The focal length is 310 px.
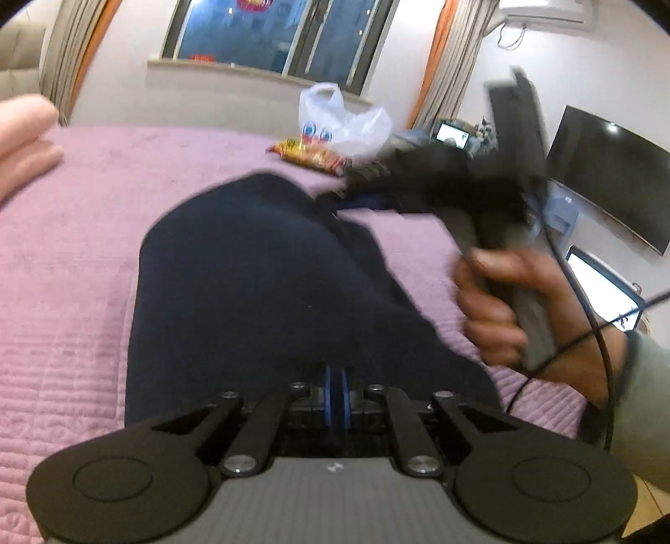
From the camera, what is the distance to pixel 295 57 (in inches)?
68.99

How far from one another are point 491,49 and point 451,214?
9.044 feet

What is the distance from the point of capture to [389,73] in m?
1.95

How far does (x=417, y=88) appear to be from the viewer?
6.818 feet

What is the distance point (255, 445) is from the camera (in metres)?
0.07

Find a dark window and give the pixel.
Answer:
(268,33)

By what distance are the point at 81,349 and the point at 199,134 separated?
1165mm

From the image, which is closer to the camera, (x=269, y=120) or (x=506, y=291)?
(x=506, y=291)

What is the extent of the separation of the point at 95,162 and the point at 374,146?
0.98 meters

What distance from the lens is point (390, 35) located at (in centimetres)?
174.7

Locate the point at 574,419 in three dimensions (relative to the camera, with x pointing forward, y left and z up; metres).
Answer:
(0.264, -0.291, -0.150)

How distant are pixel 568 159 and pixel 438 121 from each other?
1145 millimetres

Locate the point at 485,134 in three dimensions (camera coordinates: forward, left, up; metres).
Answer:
(1.920, -1.168, 1.205)

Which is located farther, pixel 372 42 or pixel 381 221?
pixel 372 42

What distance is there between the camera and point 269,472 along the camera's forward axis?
5.6 cm

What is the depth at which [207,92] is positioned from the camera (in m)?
1.61

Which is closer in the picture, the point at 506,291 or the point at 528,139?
the point at 528,139

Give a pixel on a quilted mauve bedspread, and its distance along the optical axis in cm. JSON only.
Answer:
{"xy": [75, 260], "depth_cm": 25.5}

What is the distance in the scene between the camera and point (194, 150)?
2.629 feet

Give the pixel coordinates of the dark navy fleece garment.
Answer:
[260,285]
